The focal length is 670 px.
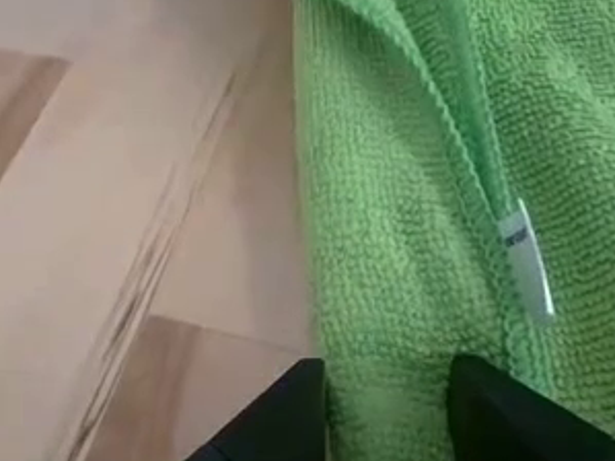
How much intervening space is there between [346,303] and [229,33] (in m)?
0.078

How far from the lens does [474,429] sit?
3.52 inches

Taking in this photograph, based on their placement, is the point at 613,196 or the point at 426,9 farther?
the point at 426,9

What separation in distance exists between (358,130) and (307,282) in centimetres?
3.3

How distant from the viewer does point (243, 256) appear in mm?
130

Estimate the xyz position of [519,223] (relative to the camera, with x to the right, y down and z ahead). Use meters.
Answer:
(0.038, -0.001, 0.121)

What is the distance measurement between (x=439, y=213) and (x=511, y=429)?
5.4 cm

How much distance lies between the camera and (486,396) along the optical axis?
0.087m

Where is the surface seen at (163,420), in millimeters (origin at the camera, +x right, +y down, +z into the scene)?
(-25, 33, 115)

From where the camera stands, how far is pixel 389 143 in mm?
133

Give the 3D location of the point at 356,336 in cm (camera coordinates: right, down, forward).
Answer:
(0.8, 1.8, 11.1)

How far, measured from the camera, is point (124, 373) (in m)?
0.121

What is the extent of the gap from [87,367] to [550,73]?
108 millimetres

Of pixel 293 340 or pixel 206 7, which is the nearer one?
pixel 293 340

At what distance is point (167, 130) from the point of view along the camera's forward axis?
0.484 feet

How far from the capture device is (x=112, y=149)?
0.481 ft

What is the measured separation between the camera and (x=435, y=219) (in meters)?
0.123

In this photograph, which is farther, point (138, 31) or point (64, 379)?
point (138, 31)

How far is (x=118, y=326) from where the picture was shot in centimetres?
12.5

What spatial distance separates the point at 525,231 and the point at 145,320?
72 millimetres

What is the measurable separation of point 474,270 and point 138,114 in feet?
0.267
